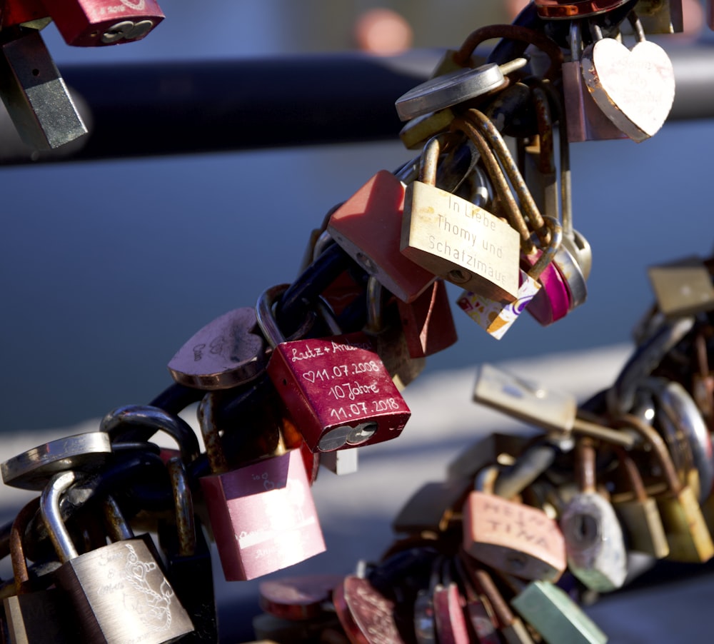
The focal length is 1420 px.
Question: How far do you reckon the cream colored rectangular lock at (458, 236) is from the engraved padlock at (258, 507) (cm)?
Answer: about 12.0 centimetres

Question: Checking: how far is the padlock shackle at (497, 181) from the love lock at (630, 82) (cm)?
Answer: about 5.8 centimetres

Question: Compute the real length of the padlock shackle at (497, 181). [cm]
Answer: about 5.1 centimetres

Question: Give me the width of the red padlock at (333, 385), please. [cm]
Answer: about 3.7 centimetres

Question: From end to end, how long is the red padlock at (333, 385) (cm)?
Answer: about 6.2 centimetres

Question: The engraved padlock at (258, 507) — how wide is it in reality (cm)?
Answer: about 3.7 centimetres

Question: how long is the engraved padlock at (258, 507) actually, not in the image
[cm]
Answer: about 6.5 centimetres

